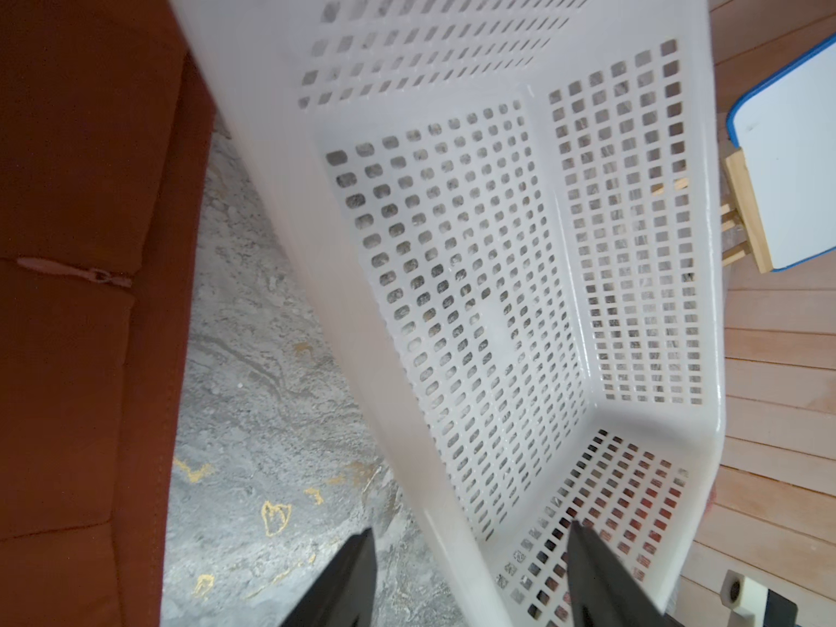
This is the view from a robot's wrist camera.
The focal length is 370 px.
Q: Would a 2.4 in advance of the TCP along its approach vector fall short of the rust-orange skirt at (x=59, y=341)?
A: No.
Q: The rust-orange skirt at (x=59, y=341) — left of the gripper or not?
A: Yes.
